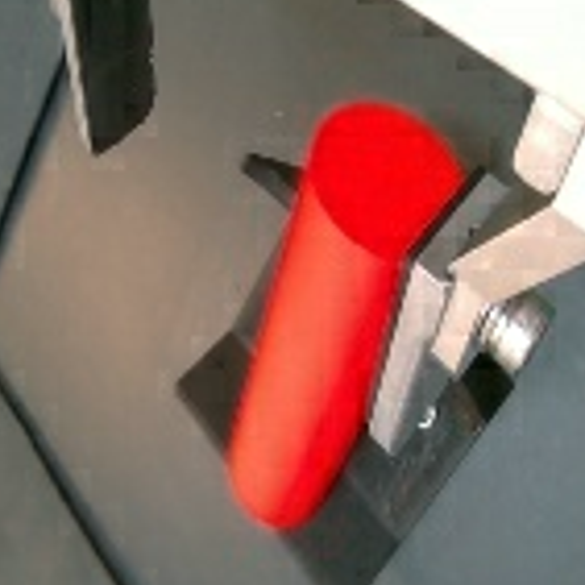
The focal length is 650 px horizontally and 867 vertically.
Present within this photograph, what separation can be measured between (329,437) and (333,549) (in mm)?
75

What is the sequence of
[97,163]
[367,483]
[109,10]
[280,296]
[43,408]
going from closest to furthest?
1. [109,10]
2. [280,296]
3. [367,483]
4. [97,163]
5. [43,408]

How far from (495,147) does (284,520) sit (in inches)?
6.09

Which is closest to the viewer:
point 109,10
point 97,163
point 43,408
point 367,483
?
point 109,10

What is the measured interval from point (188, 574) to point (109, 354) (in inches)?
4.42

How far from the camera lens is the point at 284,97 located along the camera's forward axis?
339mm

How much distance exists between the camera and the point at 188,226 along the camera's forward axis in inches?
14.39

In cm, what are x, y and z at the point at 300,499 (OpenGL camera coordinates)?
(0.3, -6.8, -28.1)

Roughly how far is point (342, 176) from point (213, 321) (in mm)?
176

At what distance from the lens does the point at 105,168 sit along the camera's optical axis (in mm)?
389

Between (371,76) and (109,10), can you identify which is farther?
(371,76)

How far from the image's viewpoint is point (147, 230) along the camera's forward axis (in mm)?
378

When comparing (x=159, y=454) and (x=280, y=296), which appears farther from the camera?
(x=159, y=454)

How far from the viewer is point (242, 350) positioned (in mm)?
344

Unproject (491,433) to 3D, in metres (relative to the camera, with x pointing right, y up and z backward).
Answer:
(0.089, -0.048, -0.302)

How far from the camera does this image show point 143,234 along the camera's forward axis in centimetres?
37.9

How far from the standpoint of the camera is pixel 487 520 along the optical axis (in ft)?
0.994

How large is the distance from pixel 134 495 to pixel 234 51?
20.5 centimetres

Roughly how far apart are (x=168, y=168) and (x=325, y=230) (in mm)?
199

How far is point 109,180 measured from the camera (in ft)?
1.275

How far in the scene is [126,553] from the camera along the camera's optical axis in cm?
39.2

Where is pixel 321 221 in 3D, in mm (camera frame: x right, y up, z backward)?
(8, 15, -194)

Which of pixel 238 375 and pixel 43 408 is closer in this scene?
pixel 238 375
